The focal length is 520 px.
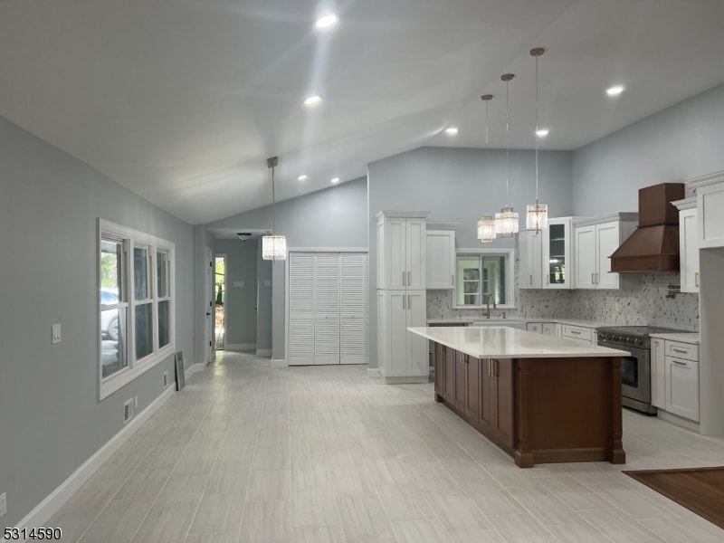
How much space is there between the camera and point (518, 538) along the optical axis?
2.90m

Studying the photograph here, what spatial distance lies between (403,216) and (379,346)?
1.97 metres

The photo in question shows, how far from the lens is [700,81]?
527 centimetres

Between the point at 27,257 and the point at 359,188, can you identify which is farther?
the point at 359,188

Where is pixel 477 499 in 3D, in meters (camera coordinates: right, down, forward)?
(0.77, 1.51, 3.44)

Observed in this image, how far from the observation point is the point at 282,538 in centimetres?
292

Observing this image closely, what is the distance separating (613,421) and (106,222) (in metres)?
4.40

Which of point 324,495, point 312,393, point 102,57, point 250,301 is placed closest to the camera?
point 102,57

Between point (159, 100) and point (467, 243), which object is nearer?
point (159, 100)

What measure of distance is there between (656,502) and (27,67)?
428 centimetres

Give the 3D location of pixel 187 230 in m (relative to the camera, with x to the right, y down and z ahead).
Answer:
(-2.70, -0.64, 8.02)

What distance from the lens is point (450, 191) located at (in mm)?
8047

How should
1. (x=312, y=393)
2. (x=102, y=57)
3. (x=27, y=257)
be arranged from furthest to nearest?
1. (x=312, y=393)
2. (x=27, y=257)
3. (x=102, y=57)

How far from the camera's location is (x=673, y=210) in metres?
5.64

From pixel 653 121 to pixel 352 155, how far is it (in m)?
3.73

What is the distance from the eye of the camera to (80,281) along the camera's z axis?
12.3ft

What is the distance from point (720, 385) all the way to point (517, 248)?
12.0 feet

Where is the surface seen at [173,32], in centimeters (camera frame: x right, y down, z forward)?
(-85, -108, 233)

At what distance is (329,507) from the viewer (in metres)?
3.35

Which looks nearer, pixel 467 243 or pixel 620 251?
pixel 620 251

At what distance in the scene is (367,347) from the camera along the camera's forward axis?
8906 millimetres

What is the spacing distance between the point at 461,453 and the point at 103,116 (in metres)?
3.65

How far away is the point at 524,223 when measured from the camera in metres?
8.08
